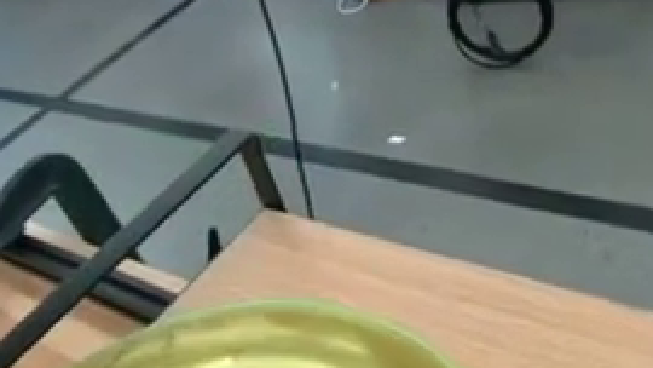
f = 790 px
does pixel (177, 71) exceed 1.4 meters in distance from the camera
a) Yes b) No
a) Yes
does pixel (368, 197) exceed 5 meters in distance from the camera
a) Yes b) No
b) No
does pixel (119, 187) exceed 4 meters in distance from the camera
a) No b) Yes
a) No
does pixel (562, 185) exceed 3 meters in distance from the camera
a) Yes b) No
b) No
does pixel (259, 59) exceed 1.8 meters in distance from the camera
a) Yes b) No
a) Yes
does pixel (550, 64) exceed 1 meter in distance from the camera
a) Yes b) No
a) Yes
